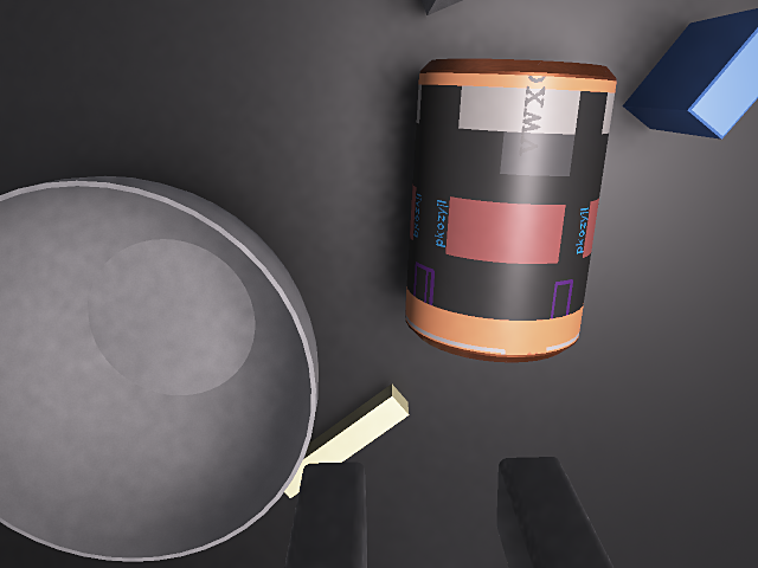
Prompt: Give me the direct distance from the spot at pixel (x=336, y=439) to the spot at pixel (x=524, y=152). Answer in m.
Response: 0.175 m

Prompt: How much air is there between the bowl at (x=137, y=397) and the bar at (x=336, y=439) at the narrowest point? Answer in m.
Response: 0.032 m

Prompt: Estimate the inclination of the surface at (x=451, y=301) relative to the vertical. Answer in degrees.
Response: 54 deg

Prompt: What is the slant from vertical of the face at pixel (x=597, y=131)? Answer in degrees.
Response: 45 deg

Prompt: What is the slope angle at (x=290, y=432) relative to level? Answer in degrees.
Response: 74 deg

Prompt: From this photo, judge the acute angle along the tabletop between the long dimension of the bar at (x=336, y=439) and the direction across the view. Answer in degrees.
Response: 39 deg

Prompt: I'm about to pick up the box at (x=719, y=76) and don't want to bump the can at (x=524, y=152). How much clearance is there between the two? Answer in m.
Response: 0.019 m

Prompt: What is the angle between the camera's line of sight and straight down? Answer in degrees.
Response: 17 deg

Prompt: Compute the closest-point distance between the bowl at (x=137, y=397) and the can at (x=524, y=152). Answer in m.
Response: 0.039 m

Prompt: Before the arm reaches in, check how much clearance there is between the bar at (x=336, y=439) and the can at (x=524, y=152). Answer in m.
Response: 0.047 m

